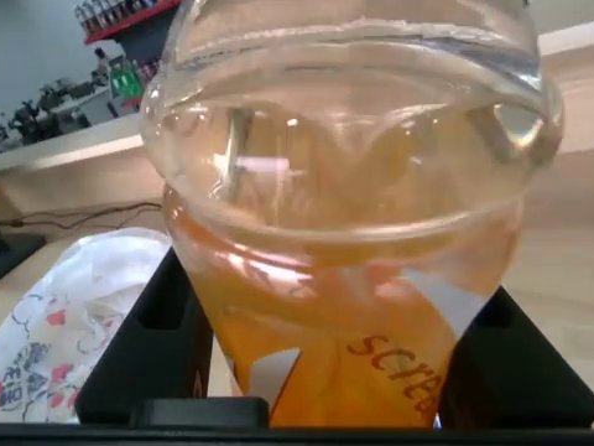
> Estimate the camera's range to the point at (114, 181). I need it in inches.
30.8 in
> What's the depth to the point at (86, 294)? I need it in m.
0.474 m
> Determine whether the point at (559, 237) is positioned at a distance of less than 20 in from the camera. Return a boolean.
true
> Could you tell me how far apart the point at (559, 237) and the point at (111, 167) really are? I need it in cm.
71.6 cm
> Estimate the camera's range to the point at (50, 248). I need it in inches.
30.8 in
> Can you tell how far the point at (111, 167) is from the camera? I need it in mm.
757 mm
